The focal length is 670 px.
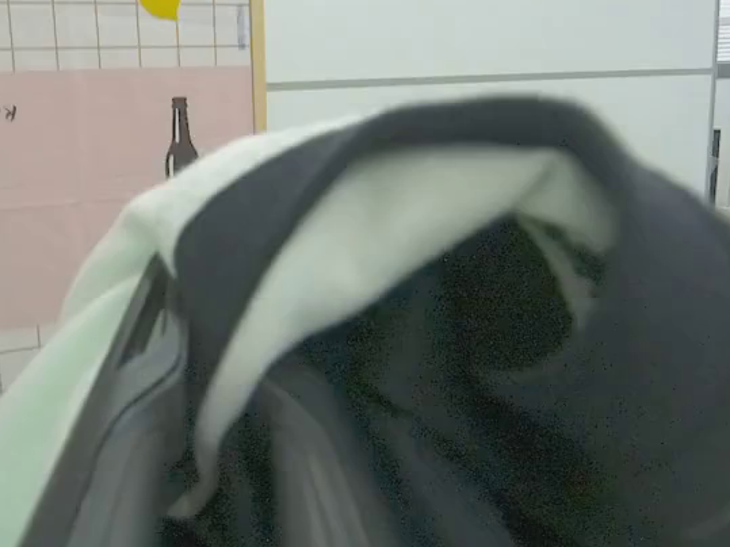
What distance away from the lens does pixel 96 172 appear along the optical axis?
2.453 ft

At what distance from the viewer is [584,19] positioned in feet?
4.719

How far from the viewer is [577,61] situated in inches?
57.27

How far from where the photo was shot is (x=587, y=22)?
1.444m

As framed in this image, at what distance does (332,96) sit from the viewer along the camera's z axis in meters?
1.138

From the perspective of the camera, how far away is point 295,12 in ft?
3.484

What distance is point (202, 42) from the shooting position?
0.788 m

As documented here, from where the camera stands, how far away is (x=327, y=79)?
3.690ft

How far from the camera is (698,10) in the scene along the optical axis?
1.636m
